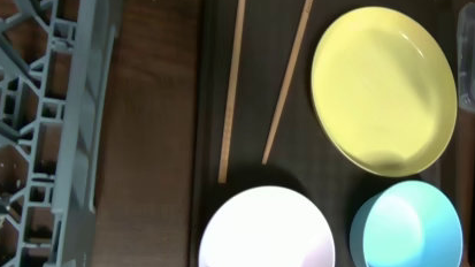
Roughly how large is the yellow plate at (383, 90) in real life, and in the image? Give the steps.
Real size ≈ 18.8 cm
Edge pixels: (356, 9), (411, 174)
Apparent size = sqrt((411 - 356)^2 + (174 - 9)^2) = 174 px
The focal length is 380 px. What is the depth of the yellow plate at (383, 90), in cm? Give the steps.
Depth = focal length * real size / apparent size = 380 * 18.8 / 174 = 41.1 cm
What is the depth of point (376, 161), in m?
0.41
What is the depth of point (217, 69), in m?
0.35
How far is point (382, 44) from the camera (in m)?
0.42
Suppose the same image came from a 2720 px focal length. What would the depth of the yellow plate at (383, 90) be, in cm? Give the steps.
Depth = focal length * real size / apparent size = 2720 * 18.8 / 174 = 293.9 cm
